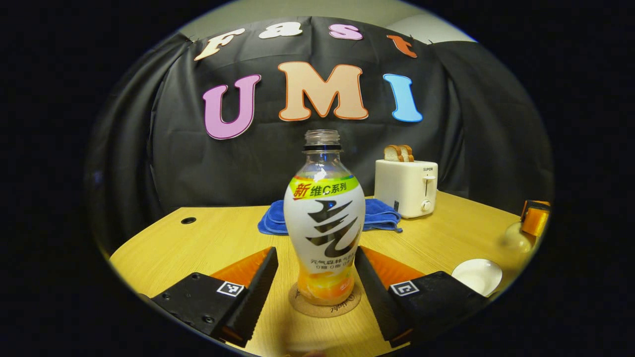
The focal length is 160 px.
Which is farther out, the spot at pixel column 358, row 89 or the spot at pixel column 431, row 185? Tell me briefly.
It would be the spot at pixel column 358, row 89.
Which is farther out, the spot at pixel column 330, row 162 or the wooden counter located at column 208, row 238? Tell me briefly.
It would be the wooden counter located at column 208, row 238.
Which is farther out, the spot at pixel column 386, row 226 or the spot at pixel column 384, row 197? Tell me briefly.
It would be the spot at pixel column 384, row 197.
Estimate the camera's range to the spot at pixel column 249, row 258. Tell me briefly.
Around 114 mm.
What's the straight distance from the wooden counter located at column 208, row 238 over to the spot at pixel column 249, row 258? Tell me briefly.
Roughly 274 mm.
In this photo, does the spot at pixel column 348, row 254 lie less than 73 mm from the point the shot was taken from? True or false?
false
